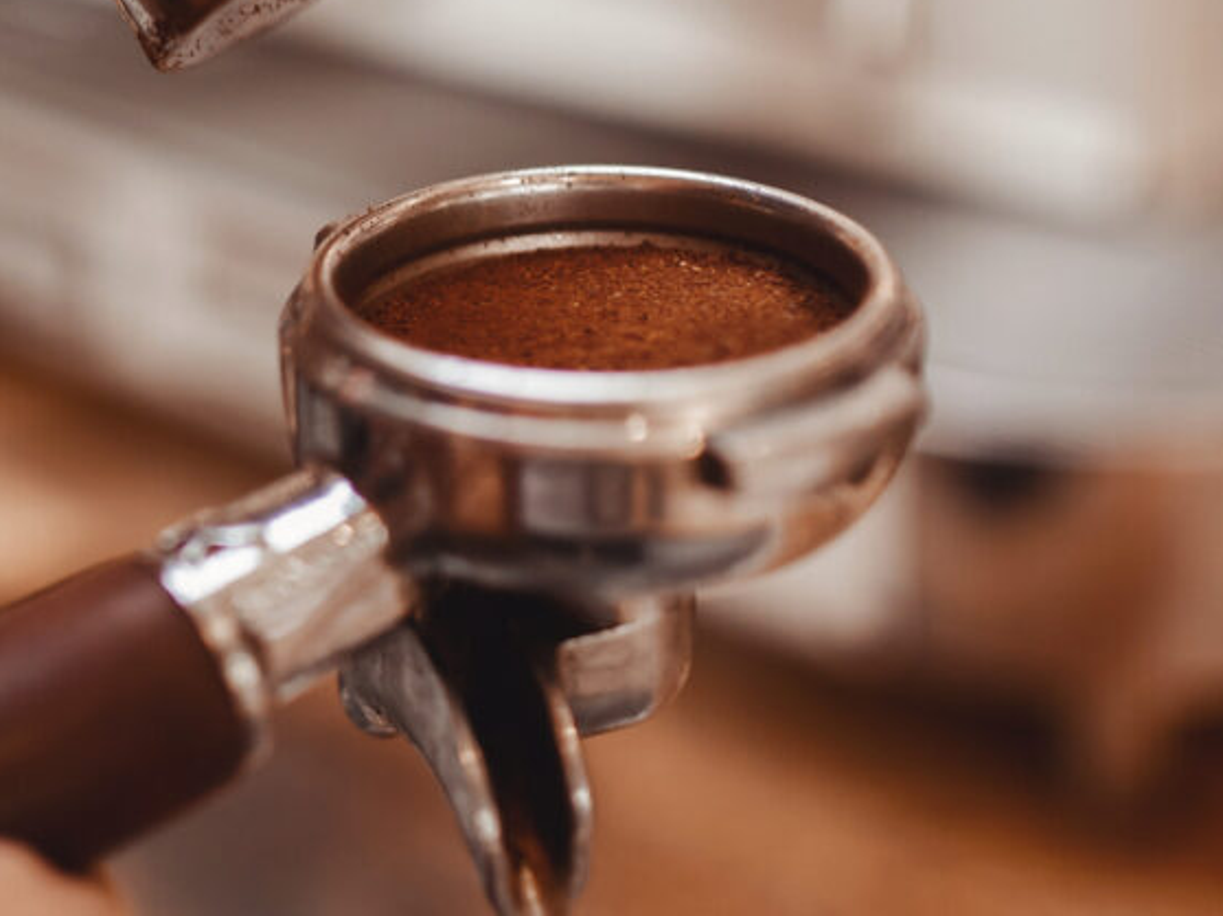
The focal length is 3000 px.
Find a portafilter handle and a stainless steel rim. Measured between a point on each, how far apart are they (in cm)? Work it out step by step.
Portafilter handle: at (126, 678), depth ~ 31.2 cm
Stainless steel rim: at (616, 215), depth ~ 36.5 cm
Gap across the image ~ 7.2 cm
Depth gap = 36.5 - 31.2 = 5.3 cm
Distance = sqrt(gap across the image**2 + depth gap**2) = sqrt(7.2**2 + 5.3**2) = 8.9 cm
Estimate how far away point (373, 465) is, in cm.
31.6
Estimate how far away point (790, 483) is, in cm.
30.5
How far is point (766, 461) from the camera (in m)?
0.302
